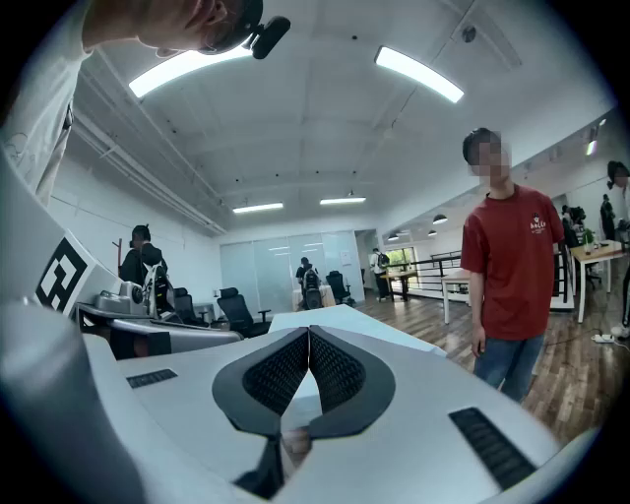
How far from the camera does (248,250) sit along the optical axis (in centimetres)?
396.1

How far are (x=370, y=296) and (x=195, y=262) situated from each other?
16.009 ft

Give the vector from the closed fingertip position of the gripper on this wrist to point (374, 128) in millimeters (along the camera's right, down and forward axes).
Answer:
(1137, -2366, 2081)

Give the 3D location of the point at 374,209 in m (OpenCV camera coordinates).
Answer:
(2.022, -1.438, 4.658)

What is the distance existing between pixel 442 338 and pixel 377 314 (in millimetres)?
1504

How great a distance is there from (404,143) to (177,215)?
5.092 metres

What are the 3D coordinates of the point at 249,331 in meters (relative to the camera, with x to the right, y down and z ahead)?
(-0.878, 1.079, 1.794)

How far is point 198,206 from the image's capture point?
292.6 centimetres

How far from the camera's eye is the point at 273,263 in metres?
3.991

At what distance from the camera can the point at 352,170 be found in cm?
344.3

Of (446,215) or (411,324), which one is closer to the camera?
(411,324)

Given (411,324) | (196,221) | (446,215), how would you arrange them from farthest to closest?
(446,215) > (196,221) > (411,324)

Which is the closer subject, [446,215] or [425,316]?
[425,316]

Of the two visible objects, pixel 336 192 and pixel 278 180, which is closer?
pixel 278 180

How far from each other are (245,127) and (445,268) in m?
4.979

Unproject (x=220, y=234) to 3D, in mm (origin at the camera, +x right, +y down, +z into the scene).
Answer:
(-2724, -510, 3927)

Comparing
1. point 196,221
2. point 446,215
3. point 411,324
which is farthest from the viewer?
point 446,215

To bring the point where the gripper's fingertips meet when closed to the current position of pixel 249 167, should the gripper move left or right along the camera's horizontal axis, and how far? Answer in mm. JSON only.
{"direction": "left", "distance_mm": 1398}

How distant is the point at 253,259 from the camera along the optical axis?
3943 millimetres

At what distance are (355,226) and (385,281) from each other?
6.059 feet

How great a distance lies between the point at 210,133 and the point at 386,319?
14.784 feet

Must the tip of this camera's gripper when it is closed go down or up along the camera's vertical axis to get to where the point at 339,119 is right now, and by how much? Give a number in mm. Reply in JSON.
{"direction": "up", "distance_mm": 2302}

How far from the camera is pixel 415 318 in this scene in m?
2.161

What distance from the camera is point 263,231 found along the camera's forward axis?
409.6 cm

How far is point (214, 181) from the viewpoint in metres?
2.953

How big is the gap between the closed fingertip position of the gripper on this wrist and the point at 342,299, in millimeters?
3983

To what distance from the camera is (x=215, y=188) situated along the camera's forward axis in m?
3.179
